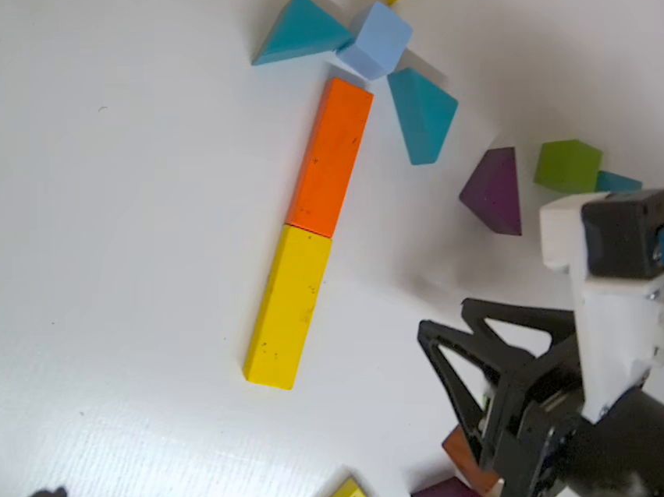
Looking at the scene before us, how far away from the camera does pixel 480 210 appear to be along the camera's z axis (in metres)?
0.37

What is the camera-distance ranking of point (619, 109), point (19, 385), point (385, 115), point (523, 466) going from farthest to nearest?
point (619, 109)
point (385, 115)
point (19, 385)
point (523, 466)

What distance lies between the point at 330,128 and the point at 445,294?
0.462ft

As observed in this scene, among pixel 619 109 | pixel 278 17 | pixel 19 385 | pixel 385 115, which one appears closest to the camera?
pixel 19 385

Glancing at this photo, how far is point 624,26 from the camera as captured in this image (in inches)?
16.27

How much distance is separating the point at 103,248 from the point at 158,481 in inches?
5.17

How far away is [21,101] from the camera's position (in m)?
0.27

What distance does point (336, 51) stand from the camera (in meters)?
0.32

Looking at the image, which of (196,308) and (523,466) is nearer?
(523,466)

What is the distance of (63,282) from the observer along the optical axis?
0.28 meters

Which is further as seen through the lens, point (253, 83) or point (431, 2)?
point (431, 2)

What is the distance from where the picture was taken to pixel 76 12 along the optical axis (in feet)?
0.89

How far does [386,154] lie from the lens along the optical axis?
0.35 meters

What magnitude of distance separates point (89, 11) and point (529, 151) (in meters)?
0.30

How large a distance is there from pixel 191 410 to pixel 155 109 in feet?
0.54

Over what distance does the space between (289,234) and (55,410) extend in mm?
155

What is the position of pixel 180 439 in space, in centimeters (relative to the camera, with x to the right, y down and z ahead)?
(-8.9, 10.5, 31.3)

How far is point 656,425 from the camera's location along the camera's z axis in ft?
0.76

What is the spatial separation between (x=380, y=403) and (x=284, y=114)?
19.2cm

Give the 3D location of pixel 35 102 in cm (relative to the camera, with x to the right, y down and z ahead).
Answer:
(-15.4, -7.1, 26.7)

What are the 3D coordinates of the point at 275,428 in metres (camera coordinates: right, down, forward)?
(-0.036, 0.105, 0.334)

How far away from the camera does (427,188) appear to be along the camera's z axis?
0.36m

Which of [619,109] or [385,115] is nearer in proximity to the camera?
[385,115]
